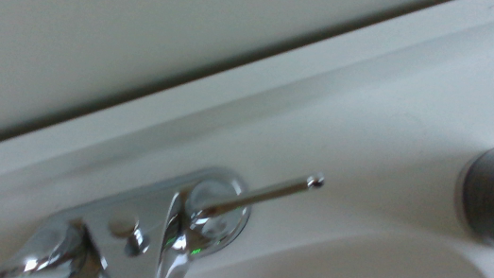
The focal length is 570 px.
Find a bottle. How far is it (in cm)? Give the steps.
Location: (481, 193)
Edge pixels: (480, 156), (480, 238)
Size in the image = 238 - 156 = 82 px
True size ~ 4.9 cm
Depth = focal length * true size / size in the image = 570 * 4.9 / 82 = 34.1 cm
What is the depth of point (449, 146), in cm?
35.7
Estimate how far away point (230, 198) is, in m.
0.358
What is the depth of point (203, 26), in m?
0.365
